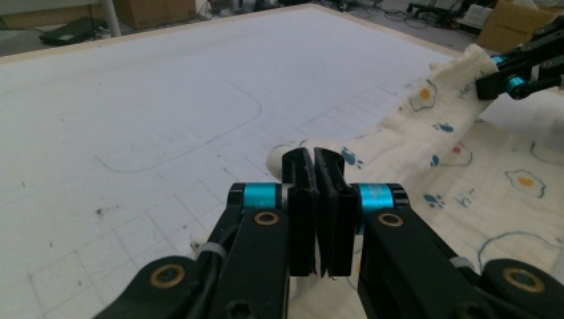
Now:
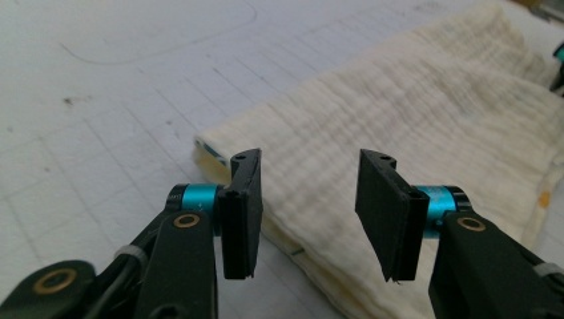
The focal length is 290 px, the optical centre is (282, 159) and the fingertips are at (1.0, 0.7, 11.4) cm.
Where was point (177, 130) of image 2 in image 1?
[191, 234]
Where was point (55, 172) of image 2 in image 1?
[86, 285]
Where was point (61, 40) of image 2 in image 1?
[96, 152]
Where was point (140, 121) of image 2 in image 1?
[159, 227]
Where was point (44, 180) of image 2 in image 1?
[77, 294]
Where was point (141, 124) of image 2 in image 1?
[160, 230]
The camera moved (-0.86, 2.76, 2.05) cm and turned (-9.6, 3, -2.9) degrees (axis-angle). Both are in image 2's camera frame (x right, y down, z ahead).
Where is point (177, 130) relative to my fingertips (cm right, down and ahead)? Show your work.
Match in image 1: (191, 234)
Lens distortion: small
Corrected for the turn = (191, 234) rotated by (9.6, -3, 2.9) degrees = (174, 180)
Parallax in y = 180 - 130 = 50 px
Pixels from centre = 180 - 159 = 21 px
Depth = (focal length * move down - pixels from centre * move ahead) / parallax = (290 * 2.76 - 21 * 2.05) / 50 = (800.4 - 43.05) / 50 = 757.35 / 50 = 15.1 cm
Right of the camera = (x - centre x) * depth / focal length = (177 - 282) * 15.1 / 290 = -5.5 cm
Down from the camera = (y - centre y) * depth / focal length = (130 - 159) * 15.1 / 290 = -1.5 cm
Offset = (right, down, depth) - fingertips = (-5.5, -1.5, 15.1) - (1.0, 0.7, 11.4) = (-6.5, -2.2, 3.7) cm
Would closing now pinch that exact spot? no
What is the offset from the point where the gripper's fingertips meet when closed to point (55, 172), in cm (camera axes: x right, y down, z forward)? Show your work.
Match in image 1: (86, 285)
Lens distortion: small
Corrected for the turn = (86, 285) rotated by (9.6, -3, 2.9) degrees = (70, 224)
Parallax in y = 224 - 172 = 52 px
Pixels from centre = 224 - 159 = 65 px
Depth = (focal length * move down - pixels from centre * move ahead) / parallax = (290 * 2.76 - 65 * 2.05) / 52 = (800.4 - 133.25) / 52 = 667.15 / 52 = 12.8 cm
Right of the camera ≈ -10.2 cm
Down from the camera ≈ 0.6 cm
Offset = (right, down, depth) - fingertips = (-10.2, 0.6, 12.8) - (1.0, 0.7, 11.4) = (-11.2, -0.1, 1.4) cm
Would closing now pinch that exact spot? no
